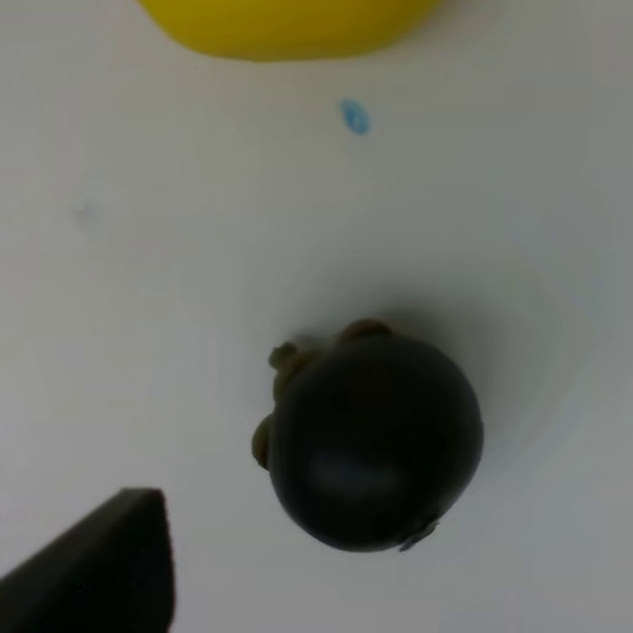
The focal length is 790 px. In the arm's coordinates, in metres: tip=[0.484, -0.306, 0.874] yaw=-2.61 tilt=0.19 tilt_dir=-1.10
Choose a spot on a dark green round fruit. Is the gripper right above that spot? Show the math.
Dark green round fruit: pixel (376, 442)
Going straight down, the gripper lands at: (433, 352)
Error right in the picture ≈ -0.016 m
Error up in the picture ≈ -0.020 m
Picture right, in the arm's axes = (cos(yaw), sin(yaw)) = (cos(-2.61), sin(-2.61)) = (-0.862, -0.507)
Picture up, in the arm's axes = (-sin(yaw), cos(yaw)) = (0.507, -0.862)
Move = error right * picture right + error up * picture up = -0.016 * (-0.862, -0.507) + (-0.020) * (0.507, -0.862) = (0.004, 0.025) m
Goal = tip + move = (0.484, -0.306) + (0.004, 0.025) = (0.488, -0.281) m
Length of the move = sqrt(0.004^2 + 0.025^2) = 0.025 m
Lined up (within 0.02 m)? 0.025 >= 0.02, so no
